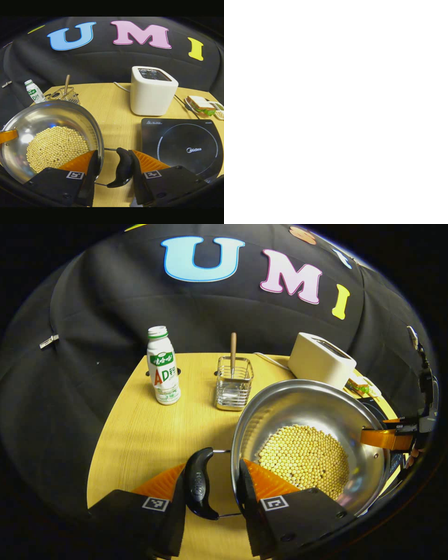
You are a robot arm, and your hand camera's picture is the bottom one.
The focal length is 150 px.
What distance separates the pot at <311, 442> from the camera? Reply in plain English.
The z-distance from the camera to the pot at <311, 442> is 19.9 centimetres.
Estimate how far from the lens the white toaster at <321, 359> is. Reply in plain English.
The camera depth at the white toaster at <321, 359> is 36.0 centimetres.
the surface at <195, 465> vs the wooden table at <140, 434>, which is further away
Reply in plain English.
For the surface at <195, 465> versus the wooden table at <140, 434>, the deeper object is the wooden table at <140, 434>.
Is the surface at <191, 494> at a shallower depth than the surface at <155, 399>?
Yes.
Depth comparison between the surface at <155, 450> and the surface at <247, 415>: which is farther? Reply in plain English.
Of the surface at <155, 450> and the surface at <247, 415>, the more remote from the camera is the surface at <155, 450>.
How far away does the drink bottle at <163, 367> sit from the point where this was shot? Reply in plain English.
Looking through the camera, the drink bottle at <163, 367> is about 26.5 centimetres away.
What's the camera depth reading for the surface at <270, 454>? Reply in plain English.
The range from the camera to the surface at <270, 454> is 18.2 centimetres.
